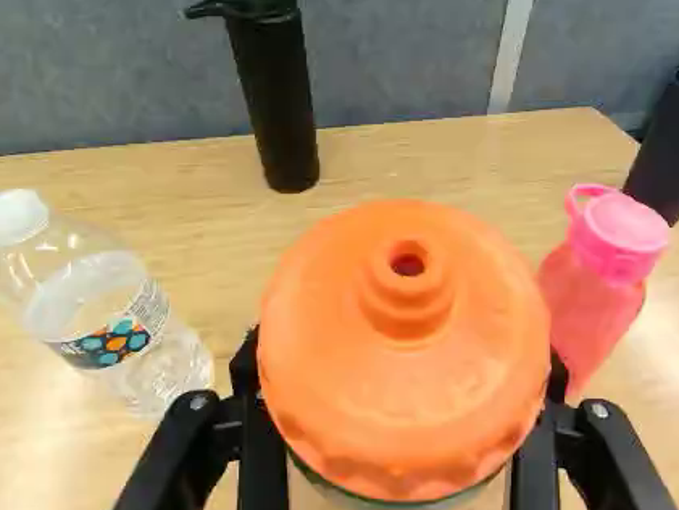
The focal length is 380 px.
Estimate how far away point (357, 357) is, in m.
0.076
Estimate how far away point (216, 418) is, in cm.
11.7
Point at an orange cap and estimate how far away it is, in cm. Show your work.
Location: (404, 334)
Edges: (404, 200), (404, 501)
Size in the image = 501 − 200 = 301 px
Real size ≈ 6.6 cm
Distance = focal length × real size ÷ size in the image = 380 × 6.6 ÷ 301 = 8.3 cm
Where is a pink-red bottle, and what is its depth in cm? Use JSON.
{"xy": [594, 275], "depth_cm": 21.5}
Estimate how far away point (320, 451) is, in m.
0.072
